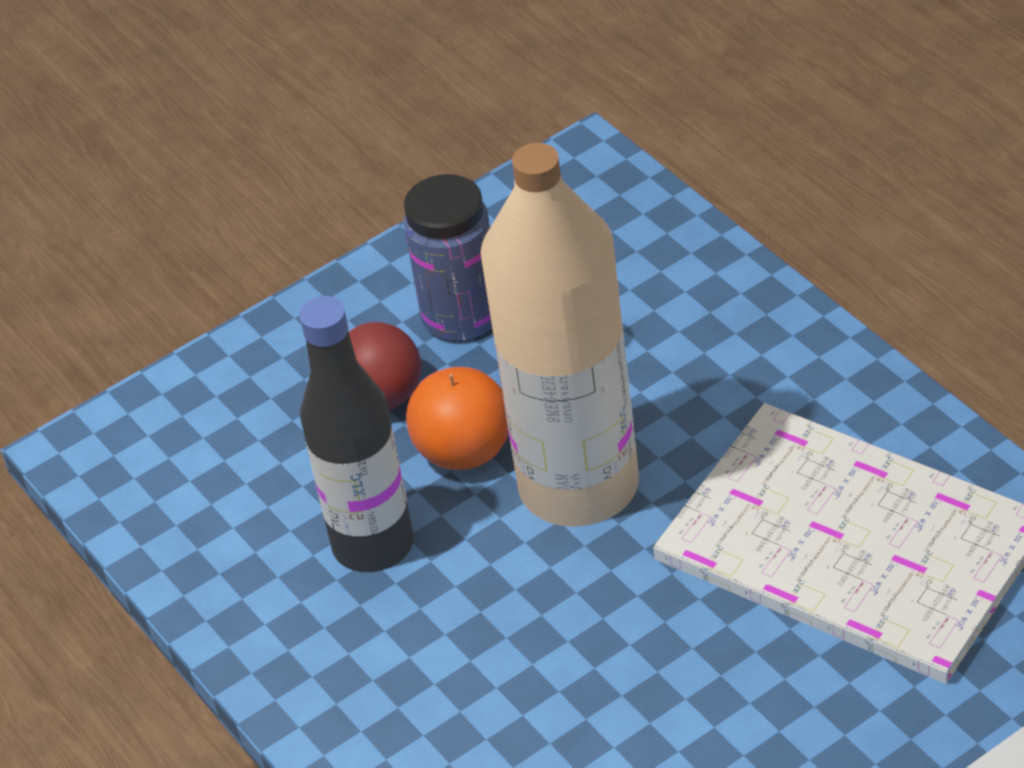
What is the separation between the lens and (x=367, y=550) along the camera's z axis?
1.901 meters

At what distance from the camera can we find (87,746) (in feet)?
8.677

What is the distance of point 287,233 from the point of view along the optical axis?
3129 mm

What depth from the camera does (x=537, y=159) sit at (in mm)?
1733

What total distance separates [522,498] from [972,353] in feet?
3.481

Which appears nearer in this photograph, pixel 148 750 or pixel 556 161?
pixel 556 161

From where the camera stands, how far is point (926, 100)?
10.403ft

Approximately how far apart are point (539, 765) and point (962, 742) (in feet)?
0.909

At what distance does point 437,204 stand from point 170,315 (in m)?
1.112

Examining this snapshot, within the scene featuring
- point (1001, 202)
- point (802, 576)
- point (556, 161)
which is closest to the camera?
point (556, 161)

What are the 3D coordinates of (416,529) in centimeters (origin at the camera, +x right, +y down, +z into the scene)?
(-6.8, 10.4, 194.1)

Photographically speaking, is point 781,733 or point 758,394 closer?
point 781,733

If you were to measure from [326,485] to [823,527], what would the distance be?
1.137 ft

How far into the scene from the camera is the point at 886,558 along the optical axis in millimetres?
1859

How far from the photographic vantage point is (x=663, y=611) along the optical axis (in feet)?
6.120

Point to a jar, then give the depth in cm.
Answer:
[448,255], 199.7 cm

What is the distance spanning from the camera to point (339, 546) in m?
1.908

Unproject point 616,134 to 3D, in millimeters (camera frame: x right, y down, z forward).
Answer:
(86, -204, 2215)
